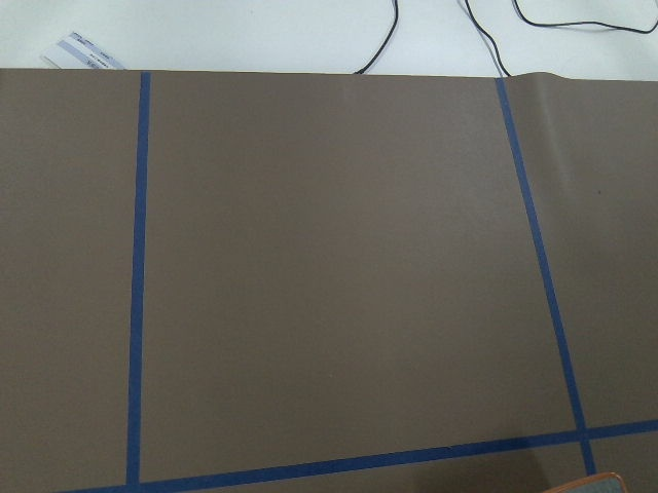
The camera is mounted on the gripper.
> I'd like the distance from the camera to the surface at column 210, row 359.
Depth: 16.5 inches.
> So how far away from us is the surface at column 501, row 393 in this picture?
It's 17.6 inches away.
> How far is the surface at column 413, row 296 to the surface at column 464, row 155?
About 6.8 inches.
